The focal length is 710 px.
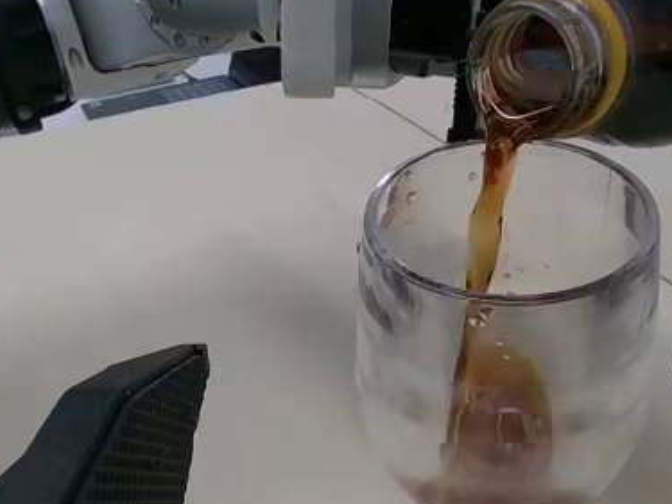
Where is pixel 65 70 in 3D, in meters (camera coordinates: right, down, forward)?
(-0.100, -0.067, 0.271)

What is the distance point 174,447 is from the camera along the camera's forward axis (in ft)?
0.286

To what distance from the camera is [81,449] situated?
68 millimetres

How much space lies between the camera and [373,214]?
0.165m

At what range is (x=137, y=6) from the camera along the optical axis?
0.264m

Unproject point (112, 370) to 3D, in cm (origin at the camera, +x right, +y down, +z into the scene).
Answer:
(-2.7, 1.4, 8.6)

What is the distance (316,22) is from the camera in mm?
219

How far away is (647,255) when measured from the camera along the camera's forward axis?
0.142 metres

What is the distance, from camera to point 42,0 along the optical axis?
26.0 cm

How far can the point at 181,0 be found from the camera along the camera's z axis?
0.831 ft

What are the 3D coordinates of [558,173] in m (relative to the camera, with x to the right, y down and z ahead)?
(0.054, -0.019, 0.170)

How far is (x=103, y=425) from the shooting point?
0.233 feet
